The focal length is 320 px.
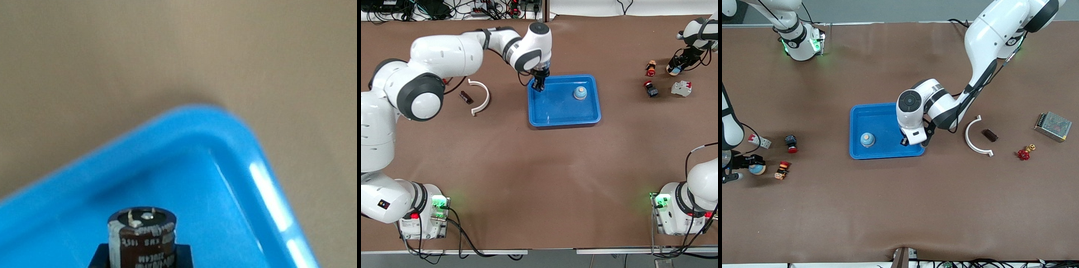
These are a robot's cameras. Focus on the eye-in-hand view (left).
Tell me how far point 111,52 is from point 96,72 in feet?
0.051

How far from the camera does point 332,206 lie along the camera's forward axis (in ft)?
0.673

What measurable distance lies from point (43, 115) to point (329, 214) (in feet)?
0.639

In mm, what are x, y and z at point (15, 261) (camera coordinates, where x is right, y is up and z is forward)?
(-112, -87, 208)

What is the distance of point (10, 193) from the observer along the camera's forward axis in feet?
0.680

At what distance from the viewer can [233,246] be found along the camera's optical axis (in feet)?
0.673

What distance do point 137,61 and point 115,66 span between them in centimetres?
1.4

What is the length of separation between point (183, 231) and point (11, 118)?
13.4cm

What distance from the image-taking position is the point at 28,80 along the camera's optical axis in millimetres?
202

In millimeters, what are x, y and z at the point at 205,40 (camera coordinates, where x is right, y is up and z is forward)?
(17, 56, 198)

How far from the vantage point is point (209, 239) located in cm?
20.5

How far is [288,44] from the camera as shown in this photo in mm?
197

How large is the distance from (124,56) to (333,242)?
179mm

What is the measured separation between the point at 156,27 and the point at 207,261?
0.151 meters

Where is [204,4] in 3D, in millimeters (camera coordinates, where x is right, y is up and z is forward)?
(15, 77, 196)

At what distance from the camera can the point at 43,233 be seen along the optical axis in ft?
0.673

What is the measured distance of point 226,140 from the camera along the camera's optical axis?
0.169m

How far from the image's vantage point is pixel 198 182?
0.201 m
